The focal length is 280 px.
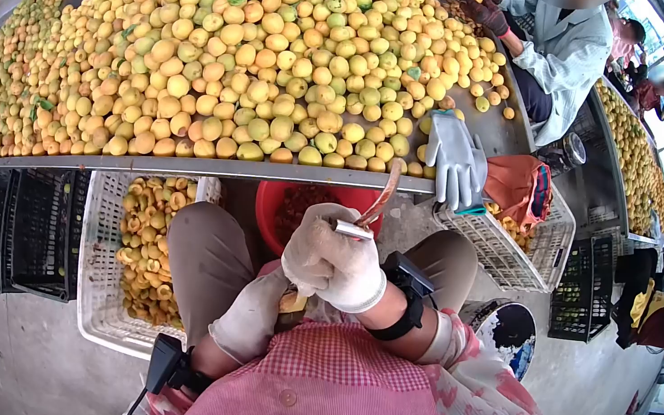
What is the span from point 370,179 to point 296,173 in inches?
4.86

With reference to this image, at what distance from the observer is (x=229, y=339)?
25.1cm

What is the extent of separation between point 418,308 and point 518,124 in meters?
0.638

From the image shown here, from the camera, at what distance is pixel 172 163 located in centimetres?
40.4

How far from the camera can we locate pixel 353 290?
225mm

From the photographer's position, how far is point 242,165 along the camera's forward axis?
0.427 m

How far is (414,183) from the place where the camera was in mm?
472

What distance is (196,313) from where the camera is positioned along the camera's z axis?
38.8 cm

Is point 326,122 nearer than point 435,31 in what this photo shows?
Yes

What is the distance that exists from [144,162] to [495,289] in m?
1.231

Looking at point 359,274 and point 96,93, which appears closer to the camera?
point 359,274

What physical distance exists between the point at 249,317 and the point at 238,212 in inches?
24.76

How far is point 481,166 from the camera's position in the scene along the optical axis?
0.490m

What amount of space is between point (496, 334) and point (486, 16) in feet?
3.203

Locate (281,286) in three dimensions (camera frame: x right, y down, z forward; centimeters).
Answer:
(-5.4, 8.5, 28.4)

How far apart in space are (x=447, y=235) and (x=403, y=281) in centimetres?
26.5

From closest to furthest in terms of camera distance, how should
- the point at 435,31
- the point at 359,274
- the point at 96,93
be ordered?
1. the point at 359,274
2. the point at 96,93
3. the point at 435,31

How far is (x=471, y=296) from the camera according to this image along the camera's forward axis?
944 mm

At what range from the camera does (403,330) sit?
0.269 metres

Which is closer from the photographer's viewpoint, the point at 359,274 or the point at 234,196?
the point at 359,274

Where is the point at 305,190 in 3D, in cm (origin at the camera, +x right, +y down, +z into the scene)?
(-8.3, -5.3, 88.2)

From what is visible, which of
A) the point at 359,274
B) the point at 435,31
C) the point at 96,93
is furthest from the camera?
the point at 435,31

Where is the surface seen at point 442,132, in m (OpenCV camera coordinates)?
(0.220, -0.147, 0.504)
